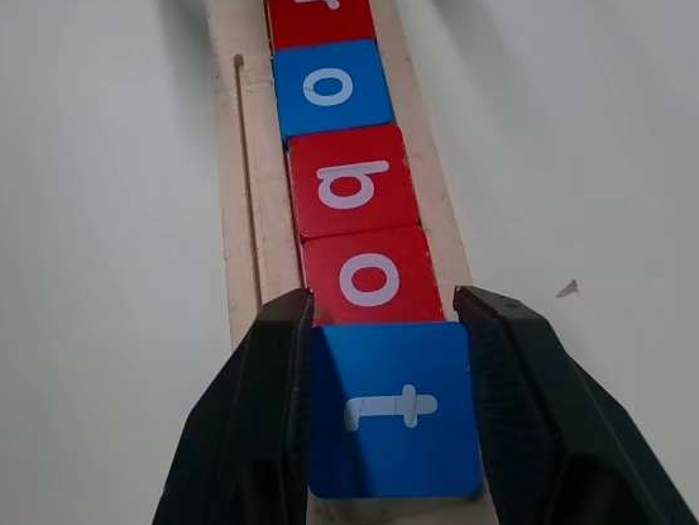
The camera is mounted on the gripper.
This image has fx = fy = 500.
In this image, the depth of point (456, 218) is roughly 12.5 centimeters.
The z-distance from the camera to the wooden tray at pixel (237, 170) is 12.5 centimeters.
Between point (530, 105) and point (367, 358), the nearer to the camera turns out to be point (367, 358).
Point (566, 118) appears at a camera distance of 13.6 centimeters.
